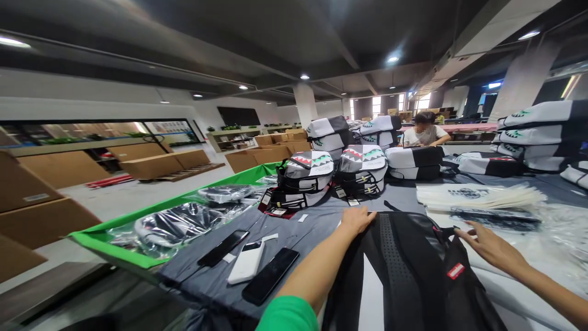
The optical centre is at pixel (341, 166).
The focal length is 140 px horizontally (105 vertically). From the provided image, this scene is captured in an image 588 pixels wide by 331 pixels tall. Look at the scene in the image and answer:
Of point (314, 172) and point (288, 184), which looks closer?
point (288, 184)

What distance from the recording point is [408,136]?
1892mm

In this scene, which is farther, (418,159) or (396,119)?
(396,119)

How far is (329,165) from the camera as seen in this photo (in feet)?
3.102

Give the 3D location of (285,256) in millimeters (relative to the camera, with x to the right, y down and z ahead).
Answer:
(-198, 418, 506)

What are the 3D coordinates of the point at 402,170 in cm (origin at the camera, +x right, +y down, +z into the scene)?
(42.1, 3.8, 100.6)

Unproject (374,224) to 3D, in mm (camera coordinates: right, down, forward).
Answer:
(104, 252, 468)

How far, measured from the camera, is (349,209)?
1.548ft

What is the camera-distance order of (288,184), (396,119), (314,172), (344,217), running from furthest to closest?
(396,119), (314,172), (288,184), (344,217)

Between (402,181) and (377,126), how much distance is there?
59.5 cm

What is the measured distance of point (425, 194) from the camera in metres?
0.850

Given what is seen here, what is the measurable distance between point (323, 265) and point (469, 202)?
81.4 cm

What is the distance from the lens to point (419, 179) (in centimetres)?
106.6

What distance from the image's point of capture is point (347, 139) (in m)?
1.254

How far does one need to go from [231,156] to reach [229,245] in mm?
2538

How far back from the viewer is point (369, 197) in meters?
0.863

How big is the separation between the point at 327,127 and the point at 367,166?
0.496 m

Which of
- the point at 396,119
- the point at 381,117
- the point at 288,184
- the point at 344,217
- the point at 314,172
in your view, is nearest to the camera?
the point at 344,217

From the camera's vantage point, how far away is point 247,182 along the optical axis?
2.092 m

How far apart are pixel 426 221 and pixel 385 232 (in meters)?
0.146

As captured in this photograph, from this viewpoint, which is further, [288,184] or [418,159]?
[418,159]

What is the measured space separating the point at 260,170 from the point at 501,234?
9.575ft

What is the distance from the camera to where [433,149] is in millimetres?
878
